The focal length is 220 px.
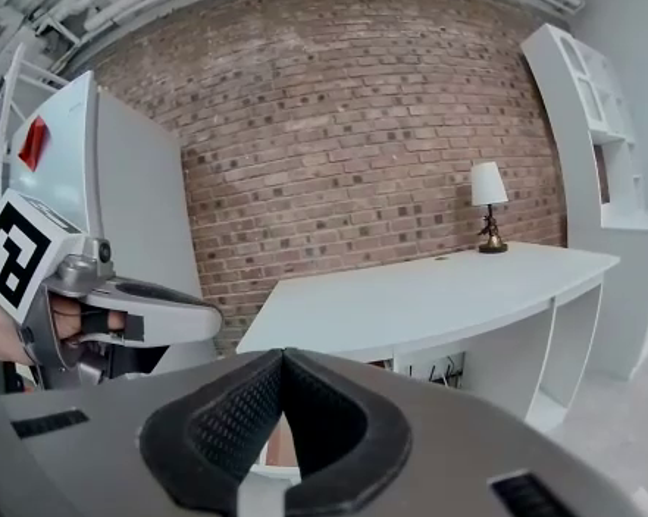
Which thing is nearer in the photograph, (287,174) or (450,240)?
(287,174)

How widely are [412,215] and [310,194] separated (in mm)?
494

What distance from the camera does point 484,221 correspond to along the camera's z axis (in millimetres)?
1077

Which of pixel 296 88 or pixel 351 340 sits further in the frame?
pixel 296 88

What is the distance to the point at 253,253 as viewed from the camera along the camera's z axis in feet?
3.353

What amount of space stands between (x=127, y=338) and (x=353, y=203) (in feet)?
3.257

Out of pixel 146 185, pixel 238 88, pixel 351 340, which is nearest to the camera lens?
pixel 351 340

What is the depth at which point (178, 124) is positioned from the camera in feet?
2.902

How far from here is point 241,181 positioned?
96.2 cm

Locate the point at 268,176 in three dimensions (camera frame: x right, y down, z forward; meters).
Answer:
(-0.254, -0.381, 0.968)

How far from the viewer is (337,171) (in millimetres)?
987

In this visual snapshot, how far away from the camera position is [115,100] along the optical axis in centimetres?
41.9

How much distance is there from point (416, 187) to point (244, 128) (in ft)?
2.887

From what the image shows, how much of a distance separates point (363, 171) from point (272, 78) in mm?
660

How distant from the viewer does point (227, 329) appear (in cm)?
107.9

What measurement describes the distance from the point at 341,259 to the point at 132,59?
1.819 meters

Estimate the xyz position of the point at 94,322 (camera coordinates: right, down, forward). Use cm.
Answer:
(-15.6, 5.0, 10.5)

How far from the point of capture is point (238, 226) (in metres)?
0.996

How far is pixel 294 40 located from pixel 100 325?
4.639ft

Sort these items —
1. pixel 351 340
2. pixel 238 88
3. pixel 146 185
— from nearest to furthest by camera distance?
pixel 351 340, pixel 146 185, pixel 238 88

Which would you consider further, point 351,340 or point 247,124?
point 247,124

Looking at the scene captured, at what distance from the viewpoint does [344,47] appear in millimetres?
884

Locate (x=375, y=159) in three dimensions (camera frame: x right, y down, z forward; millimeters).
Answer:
(252, -459, 991)
